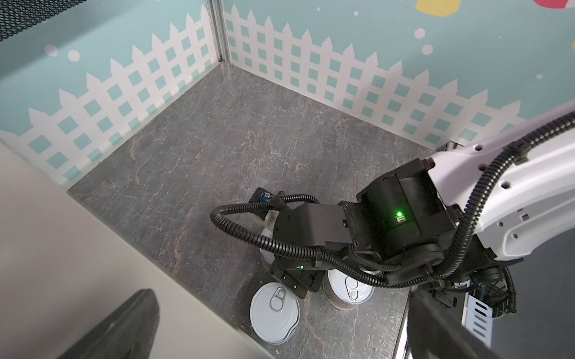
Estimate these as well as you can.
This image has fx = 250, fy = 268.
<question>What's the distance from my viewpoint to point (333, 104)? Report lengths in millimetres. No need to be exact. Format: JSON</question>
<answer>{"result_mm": 764}</answer>
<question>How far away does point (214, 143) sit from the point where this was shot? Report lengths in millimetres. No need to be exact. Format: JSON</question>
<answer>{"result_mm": 627}</answer>
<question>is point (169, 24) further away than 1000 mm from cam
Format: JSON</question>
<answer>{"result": false}</answer>
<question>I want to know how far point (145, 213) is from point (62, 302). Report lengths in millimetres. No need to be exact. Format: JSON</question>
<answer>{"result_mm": 443}</answer>
